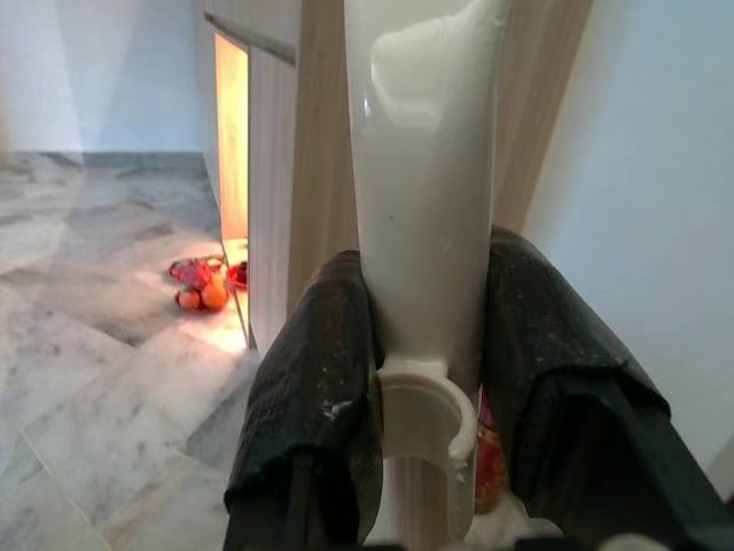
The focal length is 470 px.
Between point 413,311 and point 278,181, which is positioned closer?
point 413,311

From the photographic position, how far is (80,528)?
2.681 feet

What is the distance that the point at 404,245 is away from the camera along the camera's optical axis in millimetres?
68

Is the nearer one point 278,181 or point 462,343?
point 462,343

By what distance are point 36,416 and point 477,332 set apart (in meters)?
1.215

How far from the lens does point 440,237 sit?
6.6 centimetres

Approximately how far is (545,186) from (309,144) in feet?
1.498

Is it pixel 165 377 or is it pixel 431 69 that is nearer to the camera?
pixel 431 69

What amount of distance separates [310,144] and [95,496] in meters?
0.763

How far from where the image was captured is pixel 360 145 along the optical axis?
70mm

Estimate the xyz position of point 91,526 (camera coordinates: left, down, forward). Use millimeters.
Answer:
(486, 451, 821)

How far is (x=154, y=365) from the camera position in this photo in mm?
1169

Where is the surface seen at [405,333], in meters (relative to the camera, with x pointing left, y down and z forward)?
(-0.006, 0.010, 0.072)

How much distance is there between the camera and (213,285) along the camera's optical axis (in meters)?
1.379

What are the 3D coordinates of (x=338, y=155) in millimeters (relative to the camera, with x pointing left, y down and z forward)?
(40, -166, 672)

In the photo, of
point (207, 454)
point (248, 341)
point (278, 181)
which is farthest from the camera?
point (248, 341)

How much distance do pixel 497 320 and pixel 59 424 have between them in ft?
3.880

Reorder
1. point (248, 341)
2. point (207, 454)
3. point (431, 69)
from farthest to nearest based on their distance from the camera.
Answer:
point (248, 341)
point (207, 454)
point (431, 69)

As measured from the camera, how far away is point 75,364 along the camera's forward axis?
44.90 inches

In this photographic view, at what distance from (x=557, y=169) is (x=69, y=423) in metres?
1.114

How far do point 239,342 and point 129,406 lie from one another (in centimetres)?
32.0

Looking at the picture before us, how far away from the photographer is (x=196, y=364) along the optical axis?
119.1 cm

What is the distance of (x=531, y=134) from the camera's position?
2.613ft
